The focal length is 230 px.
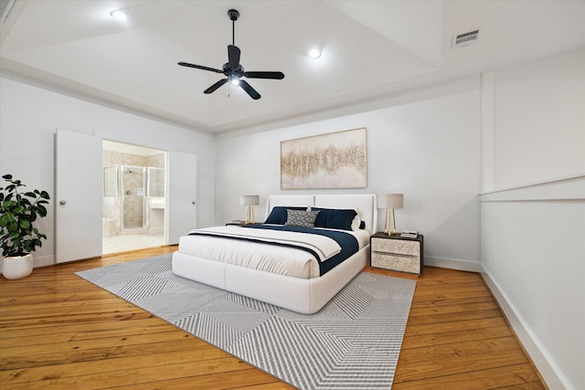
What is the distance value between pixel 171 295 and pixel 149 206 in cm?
553

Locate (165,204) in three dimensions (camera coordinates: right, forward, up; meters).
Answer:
(-2.68, 4.98, -0.19)

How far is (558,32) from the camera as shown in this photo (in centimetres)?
240

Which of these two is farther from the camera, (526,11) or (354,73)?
(354,73)

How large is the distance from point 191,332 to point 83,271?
2.56m

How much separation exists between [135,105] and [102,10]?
1873 millimetres

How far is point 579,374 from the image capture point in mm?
1033

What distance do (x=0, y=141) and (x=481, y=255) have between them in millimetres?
6566

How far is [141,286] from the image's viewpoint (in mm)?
2615

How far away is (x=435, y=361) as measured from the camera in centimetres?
142

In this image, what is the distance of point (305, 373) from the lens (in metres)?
1.33

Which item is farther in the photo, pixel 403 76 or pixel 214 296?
pixel 403 76

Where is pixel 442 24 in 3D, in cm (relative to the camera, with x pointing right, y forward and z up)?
(151, 236, 171)

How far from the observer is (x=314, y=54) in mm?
3422

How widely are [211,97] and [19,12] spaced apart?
263 cm

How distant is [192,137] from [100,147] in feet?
6.11

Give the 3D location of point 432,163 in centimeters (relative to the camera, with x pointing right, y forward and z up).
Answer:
(206, 345, 47)

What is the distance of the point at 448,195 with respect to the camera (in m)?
3.34

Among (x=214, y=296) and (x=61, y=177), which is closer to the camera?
(x=214, y=296)

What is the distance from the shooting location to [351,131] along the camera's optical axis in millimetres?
4082

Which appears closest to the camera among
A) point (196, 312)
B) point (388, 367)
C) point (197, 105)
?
point (388, 367)

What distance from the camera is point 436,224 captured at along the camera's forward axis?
3422 mm

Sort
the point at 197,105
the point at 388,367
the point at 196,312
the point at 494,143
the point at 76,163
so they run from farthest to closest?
1. the point at 197,105
2. the point at 76,163
3. the point at 494,143
4. the point at 196,312
5. the point at 388,367
